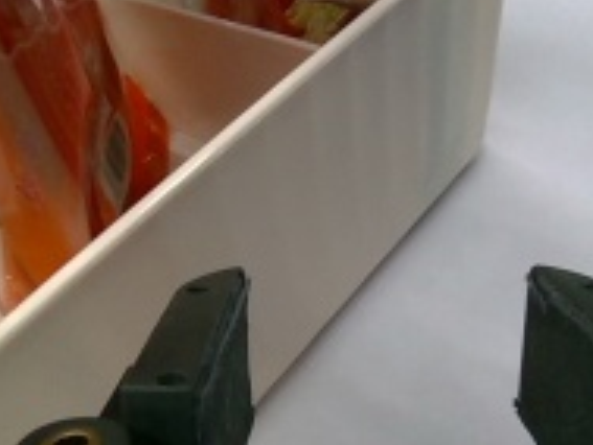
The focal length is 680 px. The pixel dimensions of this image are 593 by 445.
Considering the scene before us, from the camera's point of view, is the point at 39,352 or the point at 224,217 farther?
the point at 224,217

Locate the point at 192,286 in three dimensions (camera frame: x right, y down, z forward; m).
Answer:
(-0.017, 0.011, 0.114)

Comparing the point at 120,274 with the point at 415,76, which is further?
the point at 415,76

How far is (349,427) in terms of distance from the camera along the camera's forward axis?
6.99 inches

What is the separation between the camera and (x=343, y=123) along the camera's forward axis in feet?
0.50

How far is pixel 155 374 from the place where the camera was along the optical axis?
2.82 inches

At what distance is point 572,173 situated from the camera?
232 millimetres

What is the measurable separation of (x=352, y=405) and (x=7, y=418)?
0.326ft

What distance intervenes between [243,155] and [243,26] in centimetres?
9.5

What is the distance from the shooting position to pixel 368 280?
8.32 inches

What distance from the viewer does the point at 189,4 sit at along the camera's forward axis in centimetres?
26.0

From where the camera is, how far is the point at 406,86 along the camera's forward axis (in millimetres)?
171

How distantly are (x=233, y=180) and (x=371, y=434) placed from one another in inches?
3.33

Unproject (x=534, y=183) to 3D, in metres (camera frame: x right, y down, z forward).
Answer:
(0.082, -0.013, 0.231)

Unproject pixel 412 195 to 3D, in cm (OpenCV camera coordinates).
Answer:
(3.5, -0.8, 20.5)

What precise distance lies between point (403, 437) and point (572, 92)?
0.526ft

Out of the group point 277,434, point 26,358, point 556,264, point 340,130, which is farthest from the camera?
point 556,264

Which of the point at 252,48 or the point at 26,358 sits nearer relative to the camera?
the point at 26,358

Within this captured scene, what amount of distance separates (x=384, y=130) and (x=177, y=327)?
10.2cm

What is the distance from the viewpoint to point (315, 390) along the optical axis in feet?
0.61

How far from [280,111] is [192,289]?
0.04 m

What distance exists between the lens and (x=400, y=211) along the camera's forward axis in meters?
0.20

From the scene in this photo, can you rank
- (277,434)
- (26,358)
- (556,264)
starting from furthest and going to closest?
1. (556,264)
2. (277,434)
3. (26,358)
